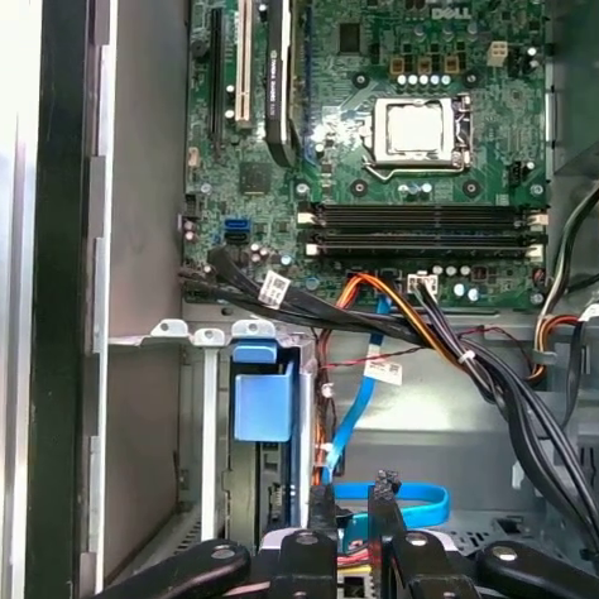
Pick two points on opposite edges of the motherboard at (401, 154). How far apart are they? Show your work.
Physical span ≈ 24.2 cm
Edges: (186, 154), (545, 154)
Span in the image = 545 - 186 = 359 px
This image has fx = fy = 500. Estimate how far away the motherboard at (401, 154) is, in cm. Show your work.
Depth = focal length * physical span / span in the image = 500 * 24.2 / 359 = 33.7 cm
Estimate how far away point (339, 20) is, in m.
0.34
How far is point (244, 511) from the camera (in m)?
0.20
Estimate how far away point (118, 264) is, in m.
0.25
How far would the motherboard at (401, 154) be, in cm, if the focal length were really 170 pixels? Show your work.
Depth = focal length * physical span / span in the image = 170 * 24.2 / 359 = 11.5 cm
